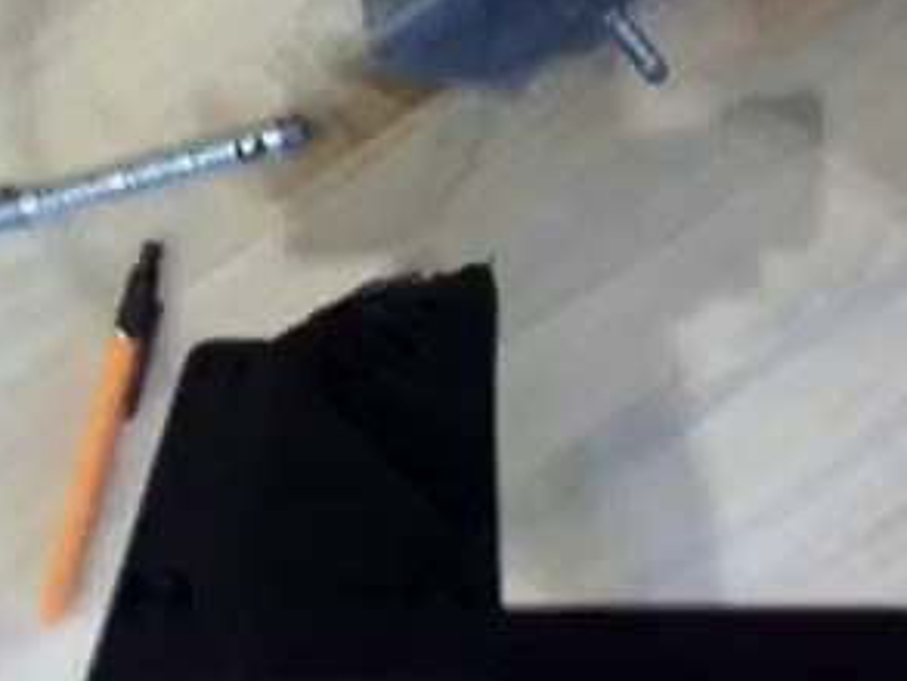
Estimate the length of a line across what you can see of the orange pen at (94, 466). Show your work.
Actual span: about 14.3 cm
Edges: (47, 624), (160, 248)
Span in pixels = sqrt((160 - 47)^2 + (624 - 248)^2) = 393 px
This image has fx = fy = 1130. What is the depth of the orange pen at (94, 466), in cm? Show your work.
Distance = focal length * actual span / span in pixels = 1130 * 14.3 / 393 = 41.1 cm
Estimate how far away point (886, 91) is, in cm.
41.5
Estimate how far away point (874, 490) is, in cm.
44.1
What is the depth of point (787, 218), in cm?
41.9
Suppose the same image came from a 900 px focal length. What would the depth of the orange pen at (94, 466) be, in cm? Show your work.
Distance = focal length * actual span / span in pixels = 900 * 14.3 / 393 = 32.7 cm
